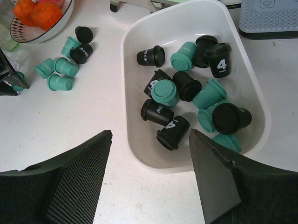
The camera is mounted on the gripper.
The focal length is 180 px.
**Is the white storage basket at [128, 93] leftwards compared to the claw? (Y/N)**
Y.

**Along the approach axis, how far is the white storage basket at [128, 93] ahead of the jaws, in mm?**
104 millimeters in the pointing direction.

